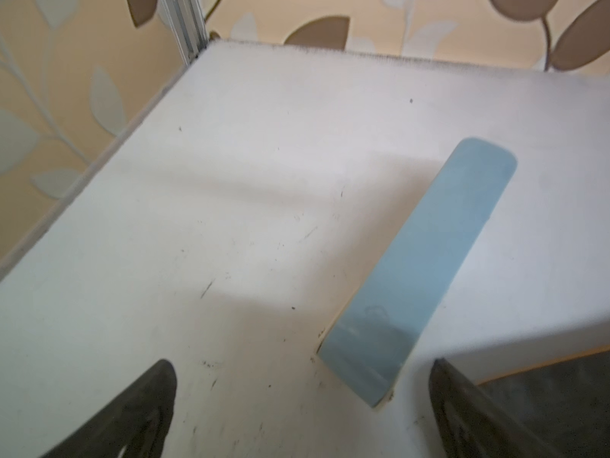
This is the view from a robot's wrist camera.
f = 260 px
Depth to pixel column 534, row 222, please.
20.1 cm
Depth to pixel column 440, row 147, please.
24.8 cm
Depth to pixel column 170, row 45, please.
38.8 cm
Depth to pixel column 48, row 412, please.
13.9 cm
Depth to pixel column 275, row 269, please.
18.2 cm
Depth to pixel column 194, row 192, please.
22.1 cm
